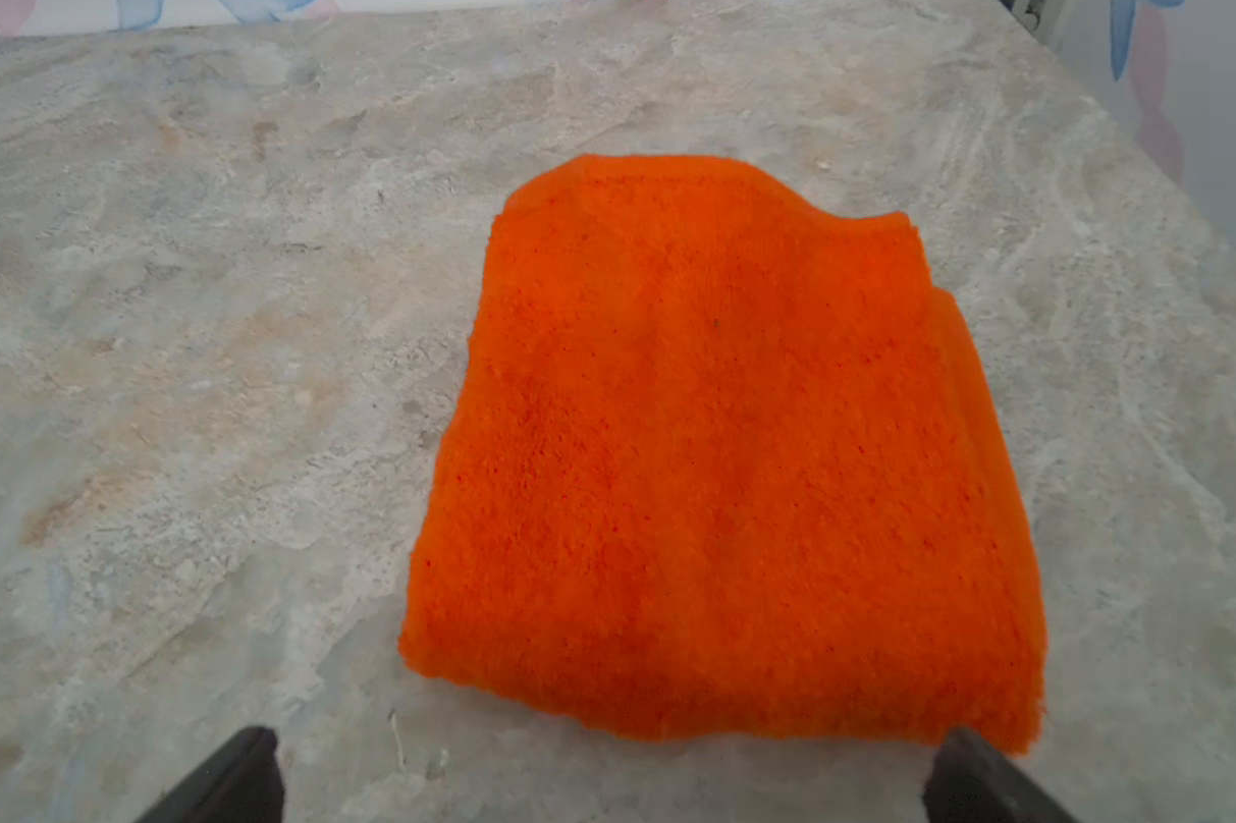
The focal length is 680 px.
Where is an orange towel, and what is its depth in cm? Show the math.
Position in the image: (724, 454)
Endpoints: (443, 440), (1010, 460)
Size in pixels = sqrt((1010 - 443)**2 + (460 - 440)**2) = 567 px
Real size ~ 13.7 cm
Depth = focal length * real size / size in pixels = 680 * 13.7 / 567 = 16.4 cm
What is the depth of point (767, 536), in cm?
14.7
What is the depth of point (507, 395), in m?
0.167
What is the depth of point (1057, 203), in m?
0.263
